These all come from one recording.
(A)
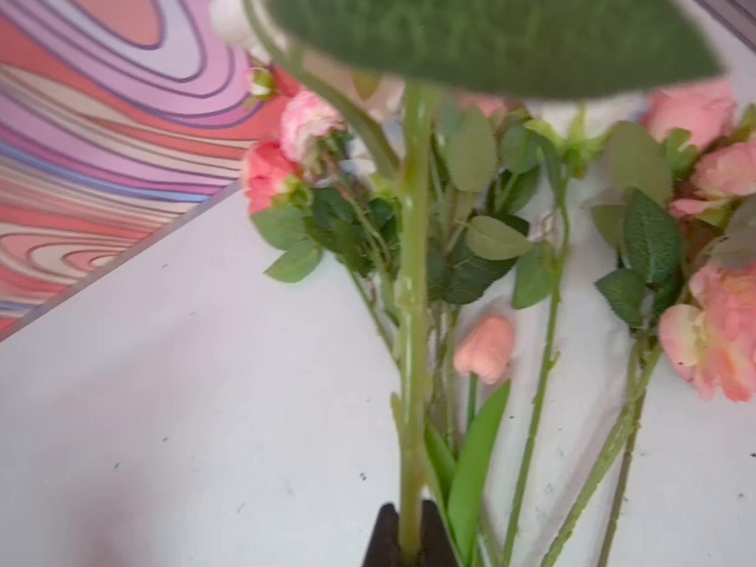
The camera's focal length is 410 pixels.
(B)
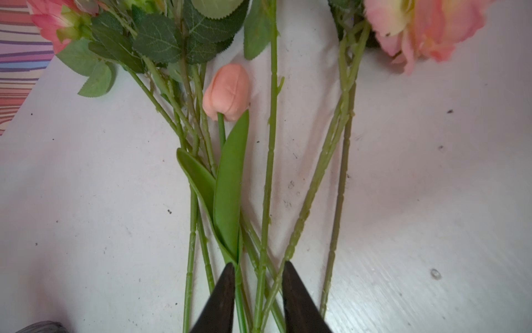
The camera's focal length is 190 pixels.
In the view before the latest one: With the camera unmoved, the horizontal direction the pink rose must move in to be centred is left.
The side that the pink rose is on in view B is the right.
